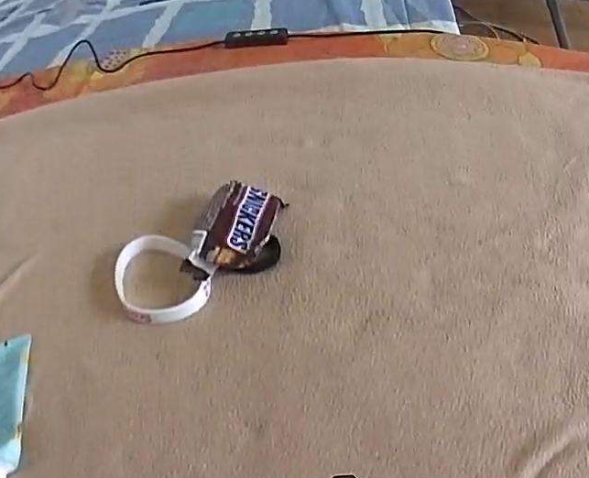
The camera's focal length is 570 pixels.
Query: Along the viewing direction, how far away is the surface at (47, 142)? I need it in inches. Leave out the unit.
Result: 19.5
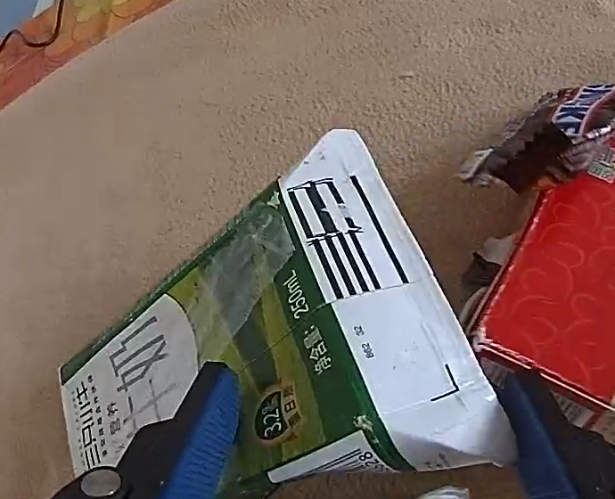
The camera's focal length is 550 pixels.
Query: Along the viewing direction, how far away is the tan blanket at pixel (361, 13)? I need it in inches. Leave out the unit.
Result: 9.2
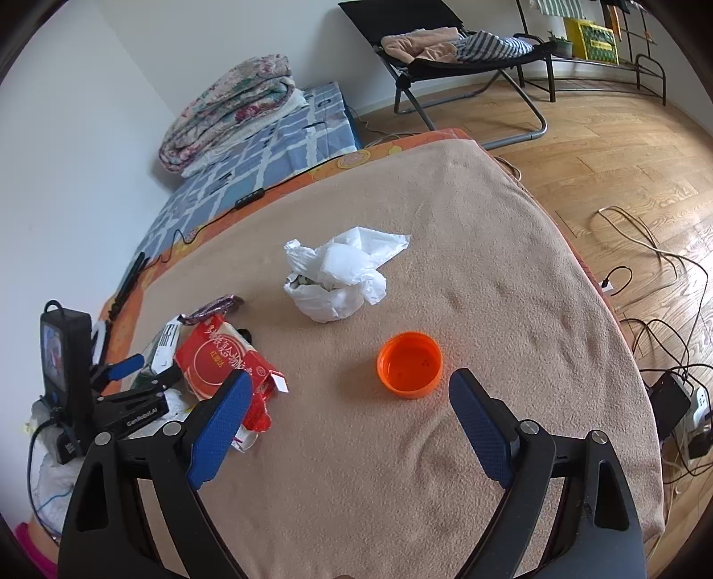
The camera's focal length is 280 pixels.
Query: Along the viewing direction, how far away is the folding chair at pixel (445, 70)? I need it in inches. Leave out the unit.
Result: 21.5
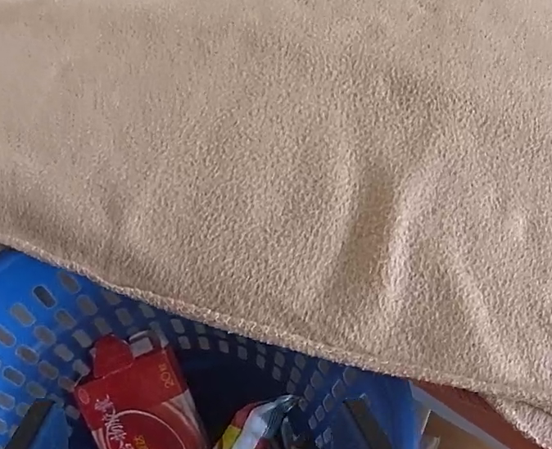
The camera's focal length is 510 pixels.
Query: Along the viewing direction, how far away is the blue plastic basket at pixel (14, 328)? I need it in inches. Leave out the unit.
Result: 10.4
